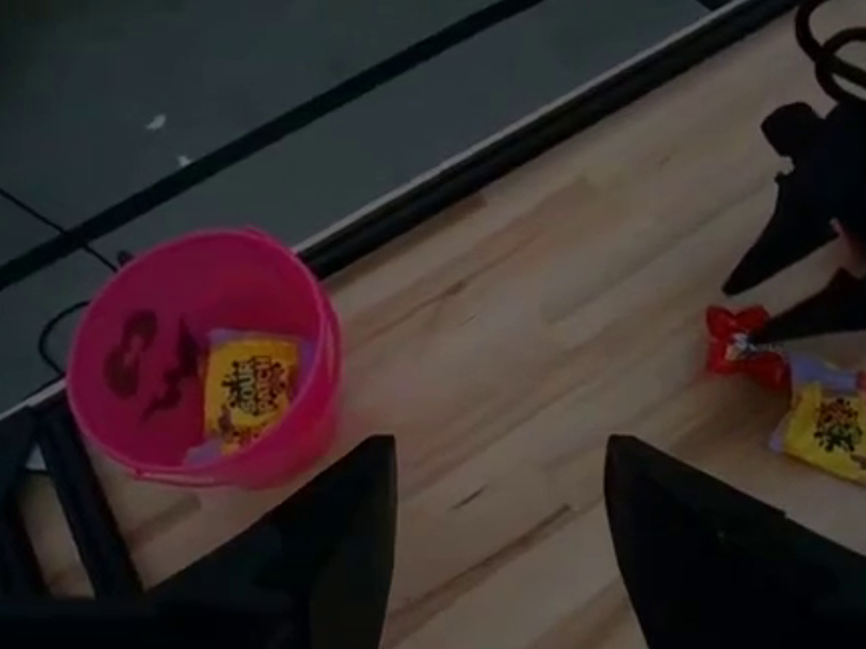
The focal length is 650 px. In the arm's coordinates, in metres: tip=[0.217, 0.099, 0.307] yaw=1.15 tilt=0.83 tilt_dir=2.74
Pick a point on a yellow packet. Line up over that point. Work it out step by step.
Yellow packet: at (252, 384)
Where the gripper would land: (481, 633)
Offset right in the picture ~ -0.146 m
Offset up in the picture ~ 0.147 m
Picture right, in the arm's axes = (cos(yaw), sin(yaw)) = (cos(1.15), sin(1.15)) = (0.408, 0.913)
Picture up, in the arm's axes = (-sin(yaw), cos(yaw)) = (-0.913, 0.408)
Move = offset right * picture right + offset up * picture up = -0.146 * (0.408, 0.913) + 0.147 * (-0.913, 0.408) = (-0.194, -0.073) m
New position = tip + move = (0.217, 0.099) + (-0.194, -0.073) = (0.023, 0.026) m
Distance to move = sqrt((-0.194)**2 + (-0.073)**2) = 0.207 m
Lined up before moving (within 0.02 m)? 0.207 >= 0.02, so no
